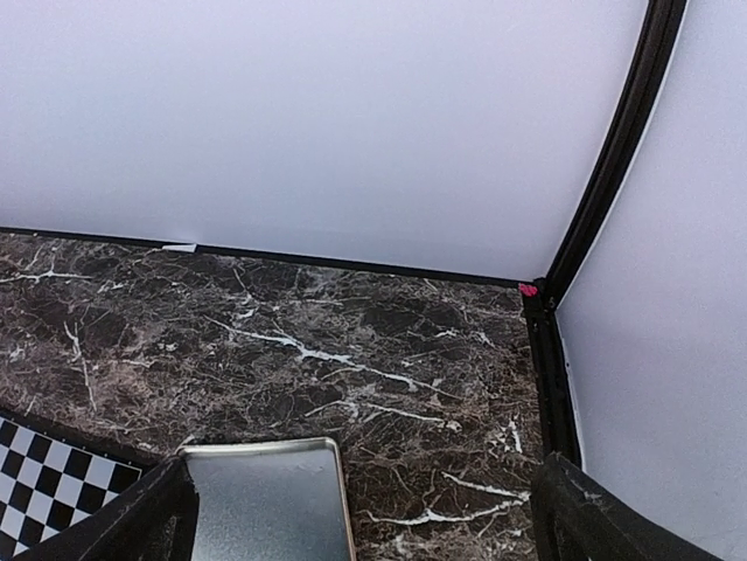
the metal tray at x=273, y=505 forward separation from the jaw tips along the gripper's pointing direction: 14.9 cm.
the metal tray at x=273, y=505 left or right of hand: Left.
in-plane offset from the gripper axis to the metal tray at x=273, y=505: Left by 8.6 cm, down by 25.1 cm.
